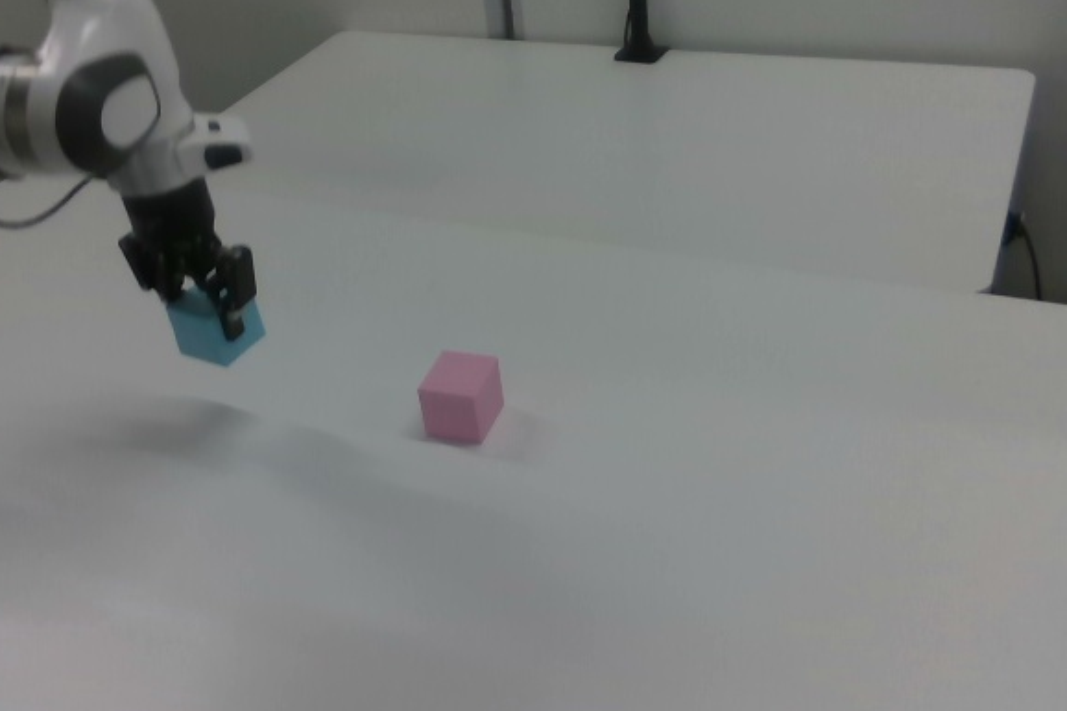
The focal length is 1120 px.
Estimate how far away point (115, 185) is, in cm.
97.7
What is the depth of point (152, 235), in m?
1.004
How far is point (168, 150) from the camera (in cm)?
95.9
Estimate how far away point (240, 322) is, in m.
1.081
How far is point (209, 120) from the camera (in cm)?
100.5
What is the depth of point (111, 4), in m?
0.883
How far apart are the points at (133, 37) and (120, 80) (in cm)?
5.5
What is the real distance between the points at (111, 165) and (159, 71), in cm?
10.1
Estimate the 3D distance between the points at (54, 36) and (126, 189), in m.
0.153
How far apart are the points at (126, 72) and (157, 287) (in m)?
0.275
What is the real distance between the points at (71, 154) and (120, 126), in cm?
4.5
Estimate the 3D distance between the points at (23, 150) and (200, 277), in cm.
23.0
